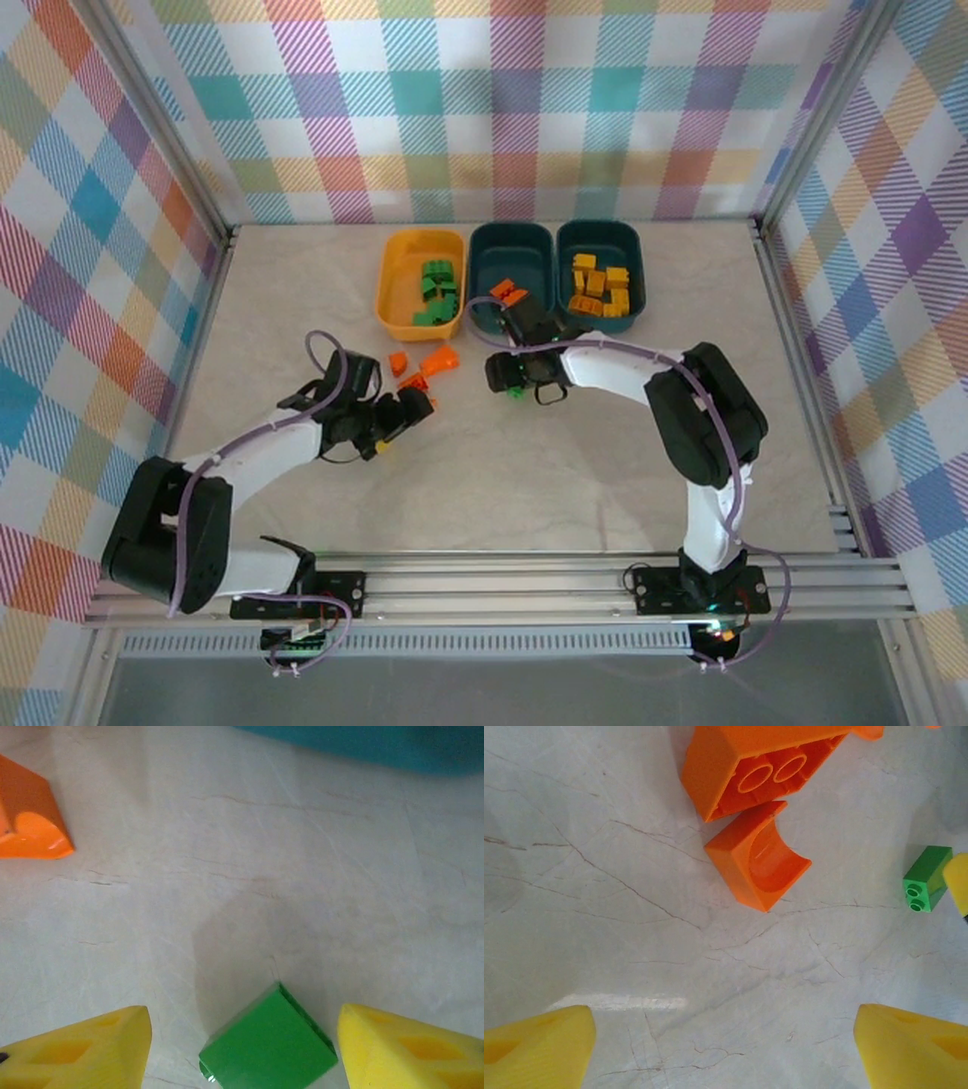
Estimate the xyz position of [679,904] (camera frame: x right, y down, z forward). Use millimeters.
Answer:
(-17, -1, 119)

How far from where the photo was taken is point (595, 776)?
91 millimetres

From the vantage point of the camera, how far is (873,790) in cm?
16.9

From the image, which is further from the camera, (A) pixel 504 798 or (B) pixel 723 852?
(B) pixel 723 852

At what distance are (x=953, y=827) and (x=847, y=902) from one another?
141 mm

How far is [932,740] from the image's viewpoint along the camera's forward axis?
0.189 meters

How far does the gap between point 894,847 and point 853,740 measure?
0.081 meters

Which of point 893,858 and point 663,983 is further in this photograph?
point 893,858

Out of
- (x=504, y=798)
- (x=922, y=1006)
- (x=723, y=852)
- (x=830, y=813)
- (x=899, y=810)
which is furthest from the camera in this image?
(x=922, y=1006)

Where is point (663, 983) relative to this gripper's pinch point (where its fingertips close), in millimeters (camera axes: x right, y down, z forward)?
(-25, -4, 31)

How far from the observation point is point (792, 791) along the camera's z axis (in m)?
0.120

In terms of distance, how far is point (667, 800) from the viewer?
4.16 inches

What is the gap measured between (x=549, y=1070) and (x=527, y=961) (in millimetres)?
38

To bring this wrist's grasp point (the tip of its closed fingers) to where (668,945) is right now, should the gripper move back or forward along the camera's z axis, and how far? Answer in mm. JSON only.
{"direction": "forward", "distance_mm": 28}

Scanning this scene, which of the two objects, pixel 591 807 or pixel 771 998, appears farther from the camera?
pixel 771 998

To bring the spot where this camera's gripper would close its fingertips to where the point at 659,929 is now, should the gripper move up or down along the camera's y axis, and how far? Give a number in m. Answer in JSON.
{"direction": "up", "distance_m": 0.027}

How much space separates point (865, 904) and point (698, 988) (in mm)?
126

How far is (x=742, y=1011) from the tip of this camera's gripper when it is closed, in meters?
0.066

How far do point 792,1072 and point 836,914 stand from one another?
110 mm

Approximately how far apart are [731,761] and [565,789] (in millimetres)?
50

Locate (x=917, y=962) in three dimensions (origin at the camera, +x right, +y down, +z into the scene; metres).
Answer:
(0.179, 0.049, 0.268)

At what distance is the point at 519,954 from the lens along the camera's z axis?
0.092 m

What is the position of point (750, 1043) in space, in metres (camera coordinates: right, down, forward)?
(0.016, 0.076, 0.166)

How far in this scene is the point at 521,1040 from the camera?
6.8 cm

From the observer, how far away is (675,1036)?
13.5 cm

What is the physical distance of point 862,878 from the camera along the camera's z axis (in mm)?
185

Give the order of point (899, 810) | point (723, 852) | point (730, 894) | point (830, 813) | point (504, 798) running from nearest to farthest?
point (504, 798) < point (723, 852) < point (730, 894) < point (830, 813) < point (899, 810)
